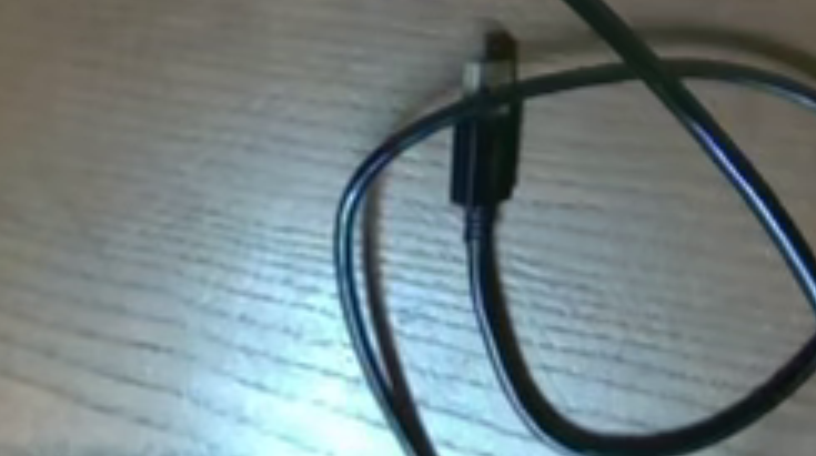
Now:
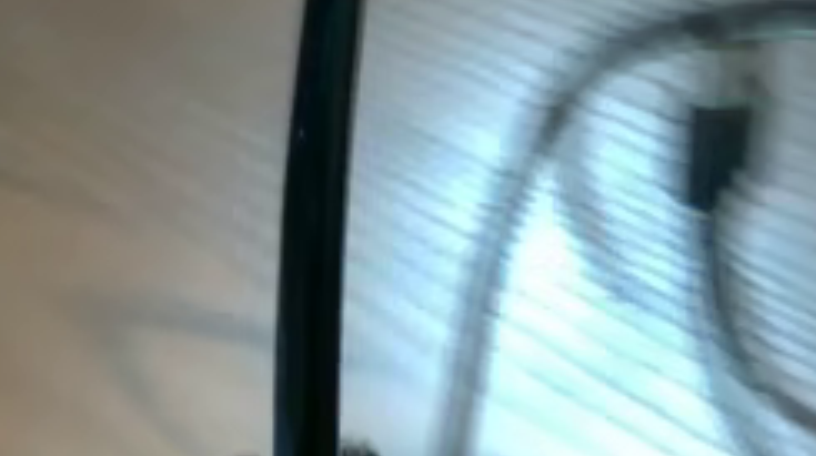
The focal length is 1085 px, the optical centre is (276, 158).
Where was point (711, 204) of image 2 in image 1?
[468, 213]
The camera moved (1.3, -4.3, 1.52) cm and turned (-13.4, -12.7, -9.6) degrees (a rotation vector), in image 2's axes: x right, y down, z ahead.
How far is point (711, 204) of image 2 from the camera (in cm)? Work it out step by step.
In image 1: (468, 213)
Lens distortion: small
With the camera's turn undone = (468, 213) rotated by (13.4, 12.7, 9.6) degrees = (744, 8)
Shift in y = 8 − 204 = -196 px
Pixels from centre = 8 − 158 = -150 px
Depth = (focal length × move down − pixels from centre × move ahead) ÷ shift = (1085 × (-4.3) − (-150) × 1.52) ÷ (-196) = (-4665.5 − (-228)) ÷ (-196) = -4437.5 ÷ (-196) = 22.6 cm
